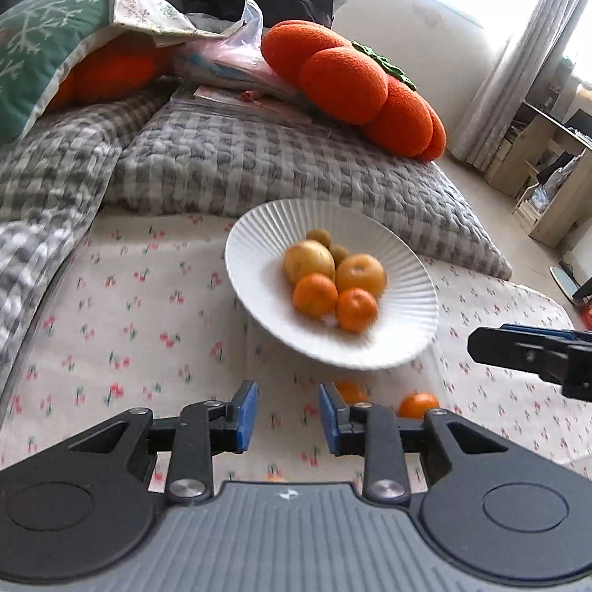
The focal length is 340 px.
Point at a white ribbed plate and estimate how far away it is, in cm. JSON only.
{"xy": [253, 237], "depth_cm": 31.9}
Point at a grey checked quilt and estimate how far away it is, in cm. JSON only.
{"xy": [276, 160], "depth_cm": 37.2}
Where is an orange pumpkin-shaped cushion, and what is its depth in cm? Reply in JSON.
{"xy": [344, 78], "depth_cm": 37.2}
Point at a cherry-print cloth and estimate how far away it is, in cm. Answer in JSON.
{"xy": [139, 319], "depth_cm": 27.3}
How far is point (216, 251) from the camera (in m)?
0.34
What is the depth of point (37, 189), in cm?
26.9
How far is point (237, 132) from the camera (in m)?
0.39
